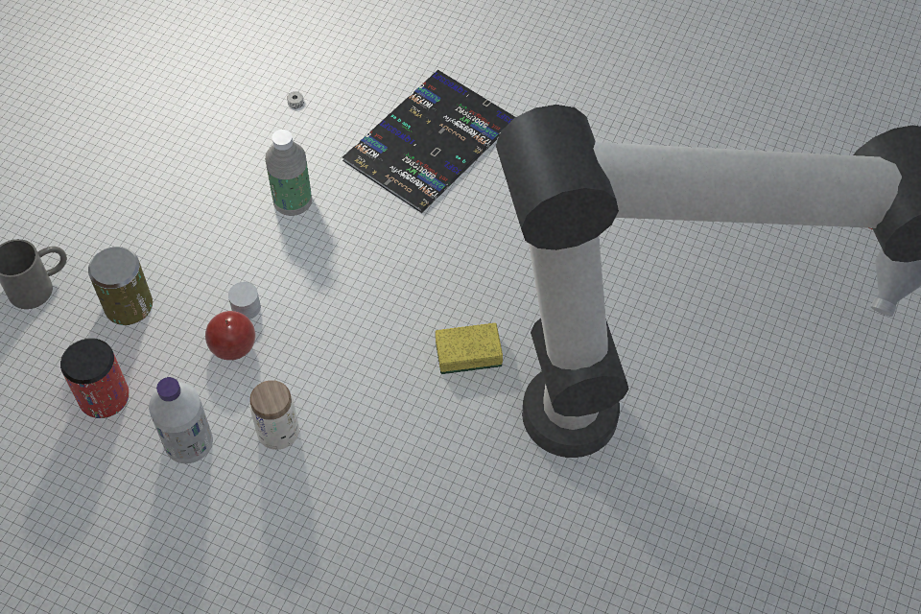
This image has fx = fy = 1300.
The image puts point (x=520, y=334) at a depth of 1.97 m.
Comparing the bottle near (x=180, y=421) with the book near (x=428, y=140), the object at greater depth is the book.
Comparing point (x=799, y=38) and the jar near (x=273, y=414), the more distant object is point (x=799, y=38).
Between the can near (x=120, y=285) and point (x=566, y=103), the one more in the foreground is the can near (x=120, y=285).
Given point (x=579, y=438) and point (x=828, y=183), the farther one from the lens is point (x=579, y=438).
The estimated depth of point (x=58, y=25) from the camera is 2.30 m.
